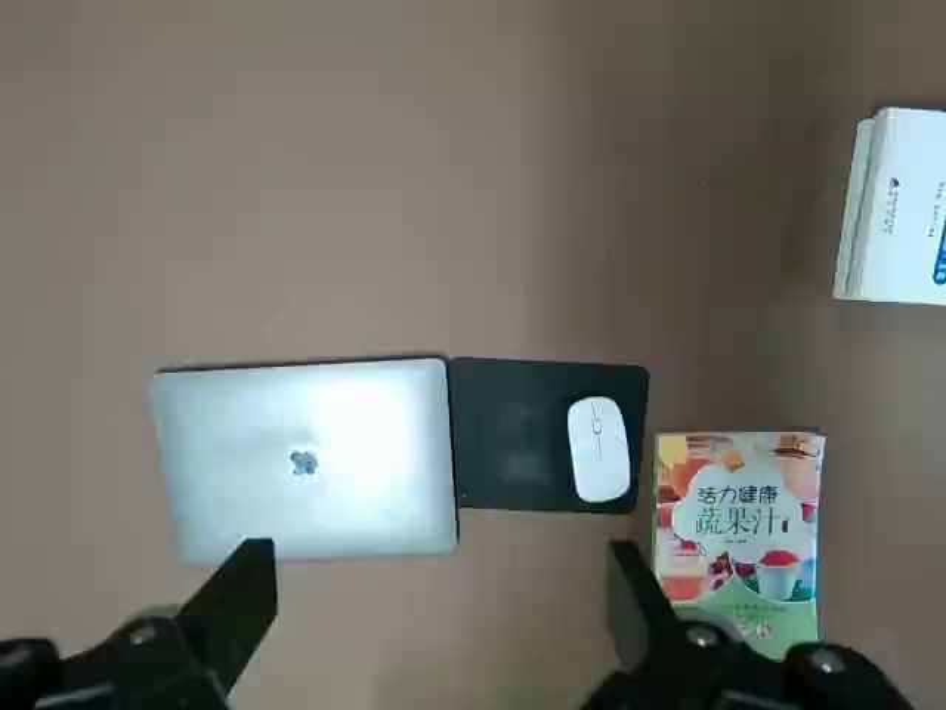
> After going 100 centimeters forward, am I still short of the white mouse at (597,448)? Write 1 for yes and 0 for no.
0
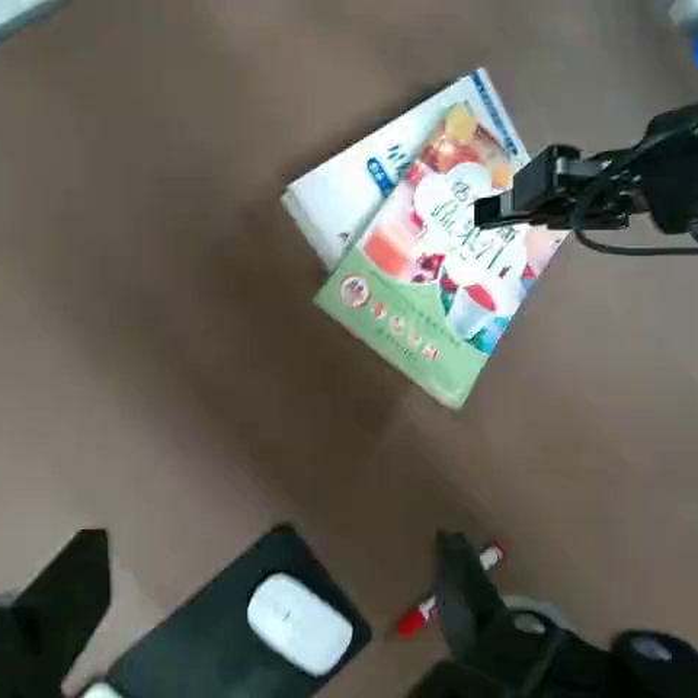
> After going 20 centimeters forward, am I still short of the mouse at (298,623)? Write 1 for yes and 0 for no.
1
